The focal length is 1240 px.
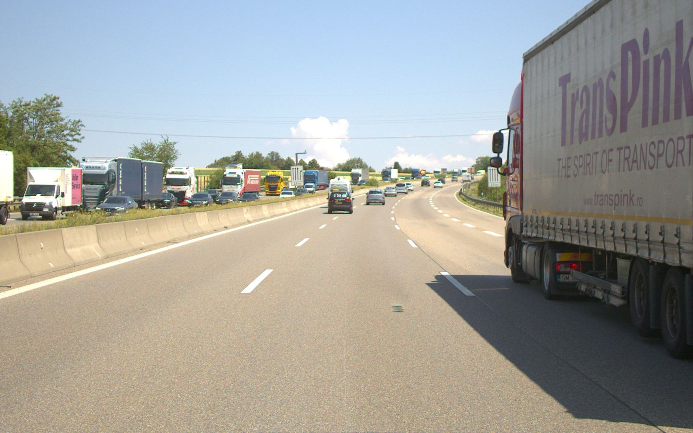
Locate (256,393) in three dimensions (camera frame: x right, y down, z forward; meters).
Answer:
(-0.69, 1.41, 9.68)

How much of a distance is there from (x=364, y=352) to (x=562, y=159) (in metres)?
7.08

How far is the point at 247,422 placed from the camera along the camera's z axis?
8494 millimetres

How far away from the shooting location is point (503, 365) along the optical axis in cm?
1145

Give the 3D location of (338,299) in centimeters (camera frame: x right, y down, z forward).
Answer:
(-9, 130, 1854)

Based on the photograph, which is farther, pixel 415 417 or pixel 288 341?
pixel 288 341

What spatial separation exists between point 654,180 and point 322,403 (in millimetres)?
5374

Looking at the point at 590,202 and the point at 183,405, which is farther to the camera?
the point at 590,202

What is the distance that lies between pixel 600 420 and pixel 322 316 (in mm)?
7392

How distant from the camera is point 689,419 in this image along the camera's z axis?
8.81 meters

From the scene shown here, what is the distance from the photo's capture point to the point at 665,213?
12.5 m

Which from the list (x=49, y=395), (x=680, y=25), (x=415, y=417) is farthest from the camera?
(x=680, y=25)

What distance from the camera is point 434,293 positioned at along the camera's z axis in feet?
65.2

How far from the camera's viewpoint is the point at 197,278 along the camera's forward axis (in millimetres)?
22670

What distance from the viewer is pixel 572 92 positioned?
17.8 m

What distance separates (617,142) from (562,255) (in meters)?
4.19

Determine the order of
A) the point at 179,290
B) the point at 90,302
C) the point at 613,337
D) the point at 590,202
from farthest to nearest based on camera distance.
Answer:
the point at 179,290 → the point at 90,302 → the point at 590,202 → the point at 613,337

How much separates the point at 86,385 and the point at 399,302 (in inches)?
331

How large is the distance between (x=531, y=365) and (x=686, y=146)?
2568 mm

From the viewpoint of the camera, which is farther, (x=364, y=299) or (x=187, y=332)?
(x=364, y=299)

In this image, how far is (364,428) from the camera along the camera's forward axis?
8195 millimetres

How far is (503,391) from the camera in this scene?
32.4 ft

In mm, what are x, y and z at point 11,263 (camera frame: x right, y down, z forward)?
(-5686, 867, 21135)
